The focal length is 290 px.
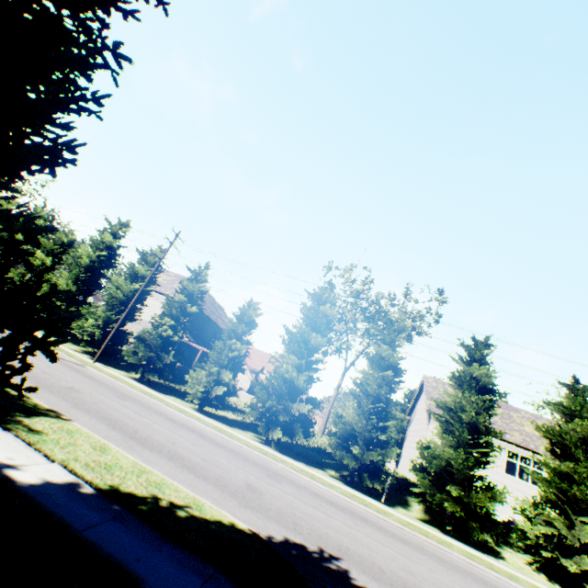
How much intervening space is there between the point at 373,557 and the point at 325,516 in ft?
6.55

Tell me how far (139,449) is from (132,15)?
9.65 metres

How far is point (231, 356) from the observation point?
2158cm

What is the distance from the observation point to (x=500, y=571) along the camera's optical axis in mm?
12352

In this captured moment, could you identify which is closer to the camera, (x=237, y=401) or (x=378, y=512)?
(x=378, y=512)

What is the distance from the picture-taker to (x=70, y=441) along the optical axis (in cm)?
640

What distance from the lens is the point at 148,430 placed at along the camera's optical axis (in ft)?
34.0

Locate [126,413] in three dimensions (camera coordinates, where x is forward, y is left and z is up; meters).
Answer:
(11.28, 6.43, -4.60)

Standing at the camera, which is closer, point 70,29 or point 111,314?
point 70,29

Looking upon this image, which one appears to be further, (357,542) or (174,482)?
(357,542)

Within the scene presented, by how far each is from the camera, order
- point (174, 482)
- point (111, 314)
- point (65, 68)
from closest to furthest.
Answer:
point (65, 68)
point (174, 482)
point (111, 314)

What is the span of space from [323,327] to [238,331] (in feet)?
21.3

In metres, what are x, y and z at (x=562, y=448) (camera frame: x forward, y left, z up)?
(16.69, -15.25, -8.79)

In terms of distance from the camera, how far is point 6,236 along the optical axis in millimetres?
30547

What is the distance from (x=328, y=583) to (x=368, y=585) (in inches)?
50.7

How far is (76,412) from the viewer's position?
29.4ft

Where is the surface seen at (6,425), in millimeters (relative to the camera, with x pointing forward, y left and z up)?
(5828, 5692, -2614)

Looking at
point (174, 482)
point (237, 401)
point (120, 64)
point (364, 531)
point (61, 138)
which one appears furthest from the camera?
point (237, 401)

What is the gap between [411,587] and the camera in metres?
6.92

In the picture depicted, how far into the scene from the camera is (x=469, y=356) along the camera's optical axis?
19.4 metres

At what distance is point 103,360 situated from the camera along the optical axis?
2456cm

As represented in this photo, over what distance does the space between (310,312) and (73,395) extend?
14.3 m

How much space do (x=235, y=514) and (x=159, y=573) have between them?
3335 millimetres
